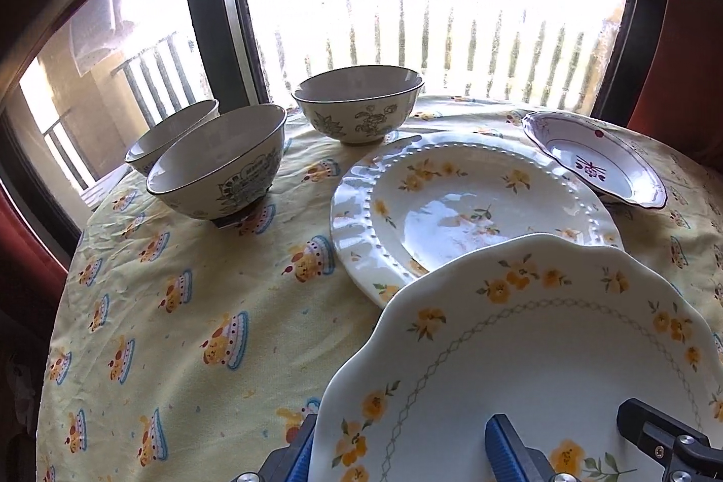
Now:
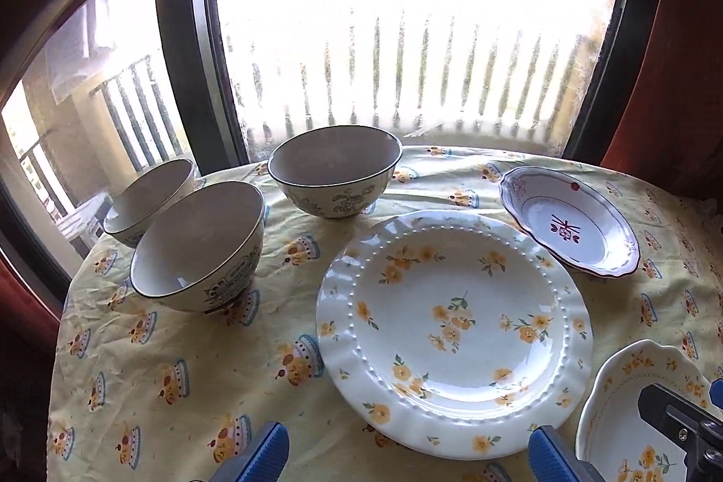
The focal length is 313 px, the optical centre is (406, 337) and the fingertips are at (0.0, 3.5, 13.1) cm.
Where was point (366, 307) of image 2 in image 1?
[384, 206]
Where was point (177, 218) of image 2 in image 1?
[196, 138]
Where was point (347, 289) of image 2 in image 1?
[365, 187]
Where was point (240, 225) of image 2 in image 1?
[259, 130]
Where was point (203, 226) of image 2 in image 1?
[221, 139]
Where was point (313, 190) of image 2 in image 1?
[335, 106]
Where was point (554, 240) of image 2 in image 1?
[579, 172]
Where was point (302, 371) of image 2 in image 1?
[311, 267]
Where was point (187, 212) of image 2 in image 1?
[207, 132]
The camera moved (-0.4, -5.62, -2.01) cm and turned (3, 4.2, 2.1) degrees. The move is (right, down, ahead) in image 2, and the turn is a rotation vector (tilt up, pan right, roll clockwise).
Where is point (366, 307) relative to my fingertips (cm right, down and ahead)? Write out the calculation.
Match in image 1: (384, 206)
Lens distortion: too large to triangulate
Depth by eye ≈ 22.2 cm
Right of the camera = (x - centre x) * depth / focal length = (366 - 406) * 22.2 / 313 = -2.8 cm
Down from the camera = (y - centre y) * depth / focal length = (307 - 337) * 22.2 / 313 = -2.1 cm
From the fingertips = (right, down, depth) - fingertips = (-2.8, -2.1, 22.2) - (0.0, 3.5, 13.1) = (-2.8, -5.6, 9.1) cm
Between the fingers? no
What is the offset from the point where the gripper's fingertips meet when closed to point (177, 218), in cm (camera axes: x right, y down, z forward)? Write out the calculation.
Match in image 1: (196, 138)
Lens distortion: too large to triangulate
Depth by eye ≈ 20.8 cm
Right of the camera ≈ -20.4 cm
Down from the camera ≈ -10.6 cm
From the fingertips = (right, down, depth) - fingertips = (-20.4, -10.6, 20.8) - (0.0, 3.5, 13.1) = (-20.4, -14.1, 7.7) cm
Between the fingers? no
